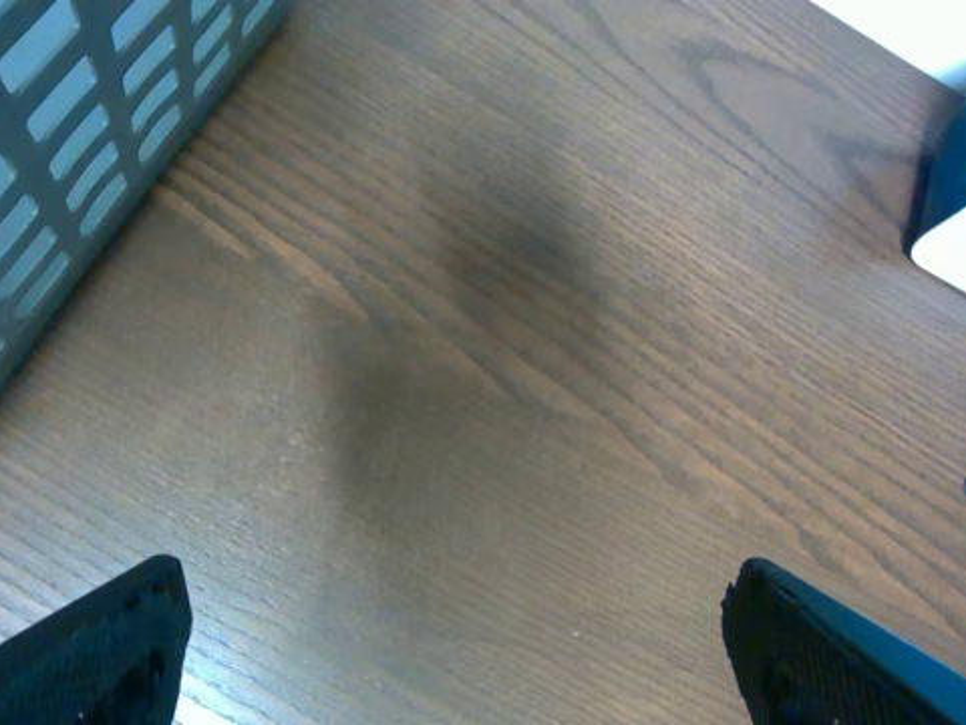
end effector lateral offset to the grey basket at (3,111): 10.8 centimeters left
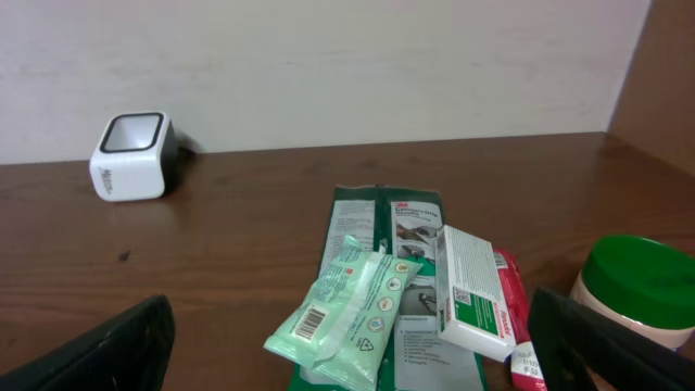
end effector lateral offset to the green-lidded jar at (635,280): 18.7 centimeters right
